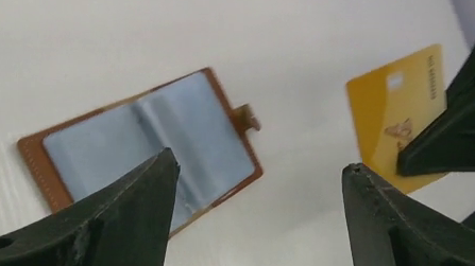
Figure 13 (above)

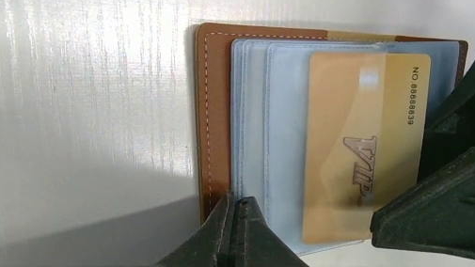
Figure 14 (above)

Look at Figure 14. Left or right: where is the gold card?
right
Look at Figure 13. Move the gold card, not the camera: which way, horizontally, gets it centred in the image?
left
